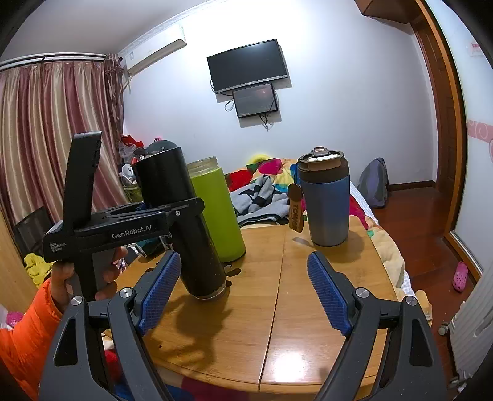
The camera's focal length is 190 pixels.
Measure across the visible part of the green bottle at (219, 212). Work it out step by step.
Actual span ~ 17.8 cm
Opposite edges: (201, 159), (235, 259)
Span in the image = sqrt((235 - 201)**2 + (259 - 159)**2) = 106 px
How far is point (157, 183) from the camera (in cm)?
18.2
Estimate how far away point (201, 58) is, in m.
1.56
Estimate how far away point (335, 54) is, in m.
1.25
